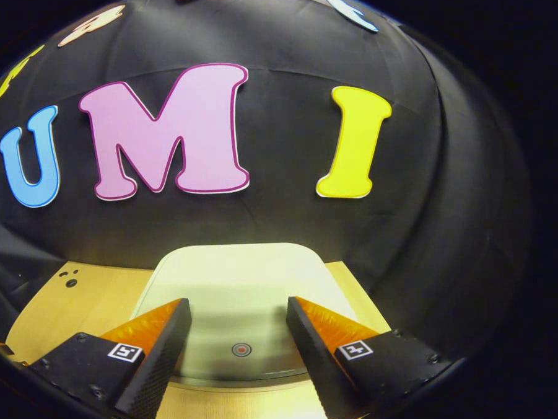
nearest to cam (the spot at pixel (275, 80)|the bin lid near (236, 281)) - The bin lid near (236, 281).
depth to the spot at pixel (399, 276) - 62.0 cm.
the spot at pixel (244, 301) distance from viewpoint - 16.6 cm.
